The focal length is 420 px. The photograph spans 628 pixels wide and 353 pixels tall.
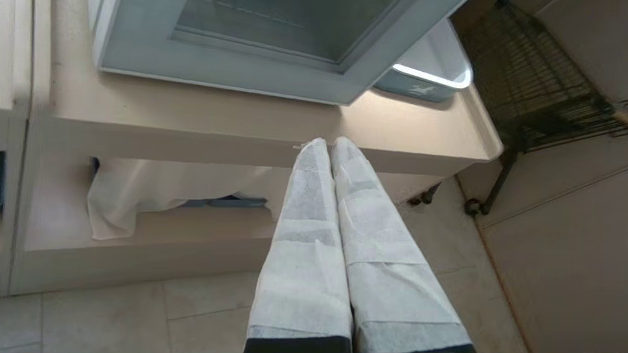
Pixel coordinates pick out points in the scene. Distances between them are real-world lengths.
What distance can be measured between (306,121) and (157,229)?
50.6cm

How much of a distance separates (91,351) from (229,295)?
44.1cm

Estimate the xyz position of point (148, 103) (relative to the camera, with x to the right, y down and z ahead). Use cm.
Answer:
(-19.9, -8.7, 49.5)

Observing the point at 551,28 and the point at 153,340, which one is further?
the point at 551,28

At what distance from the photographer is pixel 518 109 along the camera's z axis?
183.9 centimetres

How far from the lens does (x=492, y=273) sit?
222.8 cm

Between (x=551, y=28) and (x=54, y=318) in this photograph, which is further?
(x=551, y=28)

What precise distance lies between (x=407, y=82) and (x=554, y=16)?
4.986ft

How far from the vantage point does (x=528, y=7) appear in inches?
78.81

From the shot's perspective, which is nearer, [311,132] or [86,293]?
[311,132]

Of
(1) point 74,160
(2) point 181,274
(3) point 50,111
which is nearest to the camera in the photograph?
(3) point 50,111

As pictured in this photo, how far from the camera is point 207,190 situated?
935mm

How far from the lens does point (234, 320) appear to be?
138.9 cm

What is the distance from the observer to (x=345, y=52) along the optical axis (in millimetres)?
567

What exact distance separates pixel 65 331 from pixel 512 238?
1.94 meters

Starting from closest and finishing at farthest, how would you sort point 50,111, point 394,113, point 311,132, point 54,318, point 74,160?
point 50,111
point 311,132
point 394,113
point 74,160
point 54,318

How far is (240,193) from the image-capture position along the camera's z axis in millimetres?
1034

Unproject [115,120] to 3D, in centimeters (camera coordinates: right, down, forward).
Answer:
(-22.3, -6.3, 46.3)

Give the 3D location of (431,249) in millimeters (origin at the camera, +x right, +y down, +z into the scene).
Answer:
(561, 346, 2042)

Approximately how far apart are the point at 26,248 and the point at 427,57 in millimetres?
914

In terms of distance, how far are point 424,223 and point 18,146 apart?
6.140ft

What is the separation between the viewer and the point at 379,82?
0.77 metres

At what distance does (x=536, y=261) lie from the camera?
79.78 inches
